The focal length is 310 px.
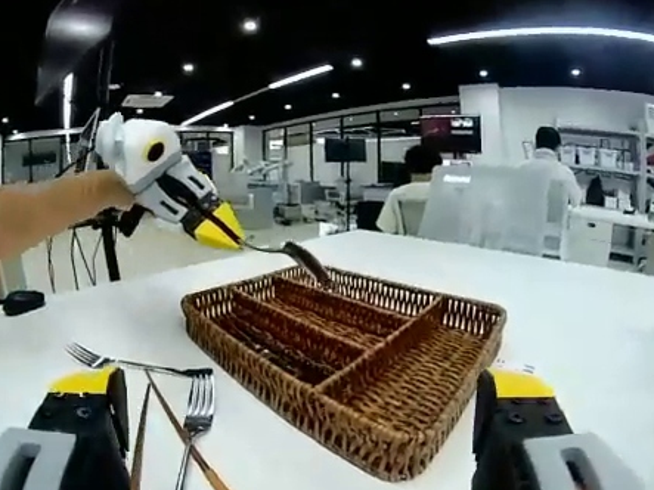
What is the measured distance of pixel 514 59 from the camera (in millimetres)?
3519

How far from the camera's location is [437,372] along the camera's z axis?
0.298 metres

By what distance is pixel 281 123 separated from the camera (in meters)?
5.639

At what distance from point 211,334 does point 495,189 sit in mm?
936

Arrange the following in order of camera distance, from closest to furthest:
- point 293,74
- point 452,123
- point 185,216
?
point 185,216, point 452,123, point 293,74

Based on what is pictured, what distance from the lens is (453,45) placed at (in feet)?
11.379

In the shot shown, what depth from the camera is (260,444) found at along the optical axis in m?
0.214

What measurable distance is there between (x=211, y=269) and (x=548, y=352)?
2.185ft

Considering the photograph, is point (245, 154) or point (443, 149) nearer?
point (443, 149)

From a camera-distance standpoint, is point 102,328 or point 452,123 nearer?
point 102,328

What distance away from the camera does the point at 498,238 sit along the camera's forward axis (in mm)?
874

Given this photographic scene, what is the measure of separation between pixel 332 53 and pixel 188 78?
7.893 ft

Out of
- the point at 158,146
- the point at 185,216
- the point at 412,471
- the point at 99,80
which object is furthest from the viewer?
the point at 99,80

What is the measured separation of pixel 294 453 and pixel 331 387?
0.064 meters

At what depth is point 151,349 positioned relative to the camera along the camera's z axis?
1.109 ft

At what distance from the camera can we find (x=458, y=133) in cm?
267.7

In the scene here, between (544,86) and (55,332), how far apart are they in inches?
246.94

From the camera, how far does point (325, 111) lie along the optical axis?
5663 millimetres

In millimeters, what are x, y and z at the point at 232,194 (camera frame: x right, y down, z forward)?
(-1484, -806, 4742)

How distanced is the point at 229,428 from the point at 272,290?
0.931ft

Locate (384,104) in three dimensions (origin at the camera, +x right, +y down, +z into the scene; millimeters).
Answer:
(1187, -2768, 5688)

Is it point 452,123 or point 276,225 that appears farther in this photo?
point 276,225

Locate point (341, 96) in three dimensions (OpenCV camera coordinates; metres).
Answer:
(0.332, -2.858, 5.574)
